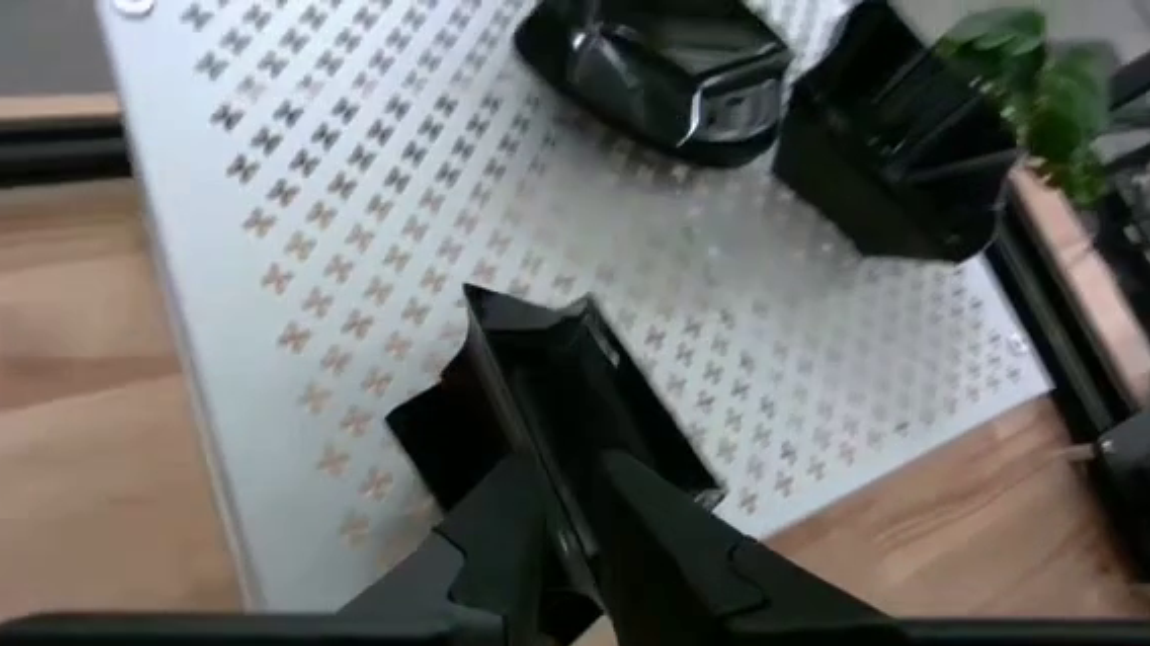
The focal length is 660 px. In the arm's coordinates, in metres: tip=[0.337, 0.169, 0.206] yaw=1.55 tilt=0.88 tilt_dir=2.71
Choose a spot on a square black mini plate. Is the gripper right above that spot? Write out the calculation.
Square black mini plate: at (545, 395)
Spot straight below the gripper: (451, 544)
Error right in the picture: about 0.006 m
Error up in the picture: about 0.026 m
Picture right, in the arm's axes = (cos(yaw), sin(yaw)) = (cos(1.55), sin(1.55)) = (0.021, 1.000)
Picture up, in the arm's axes = (-sin(yaw), cos(yaw)) = (-1.000, 0.021)
Move = error right * picture right + error up * picture up = 0.006 * (0.021, 1.000) + 0.026 * (-1.000, 0.021) = (-0.026, 0.007) m
Goal = tip + move = (0.337, 0.169) + (-0.026, 0.007) = (0.311, 0.176) m
Distance to move = sqrt((-0.026)^2 + 0.007^2) = 0.027 m
Lined up (within 0.02 m)? 0.027 >= 0.02, so no
